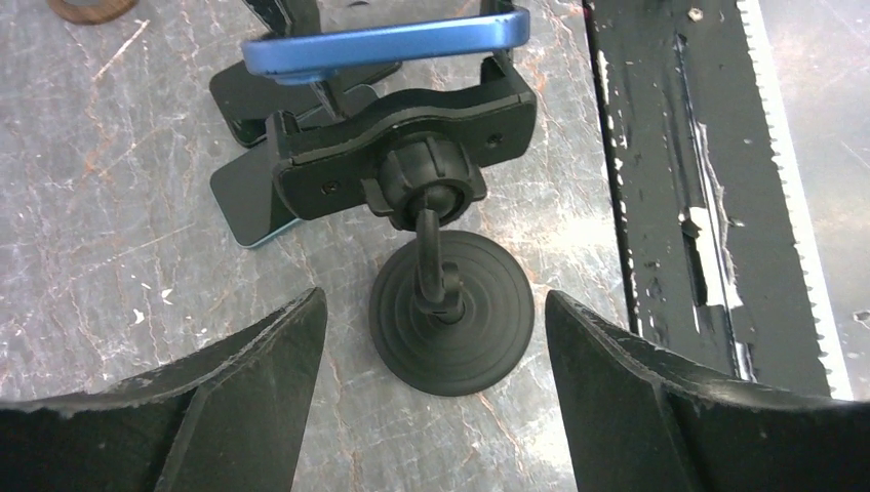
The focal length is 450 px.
**How far forward, along the gripper's axis, is the blue phone at pixel [298, 60] from the tips of the jaws? Give it in inches.**
0.6 inches

**For alignment with the blue phone at pixel [298, 60], would you move the gripper left or right?**
left

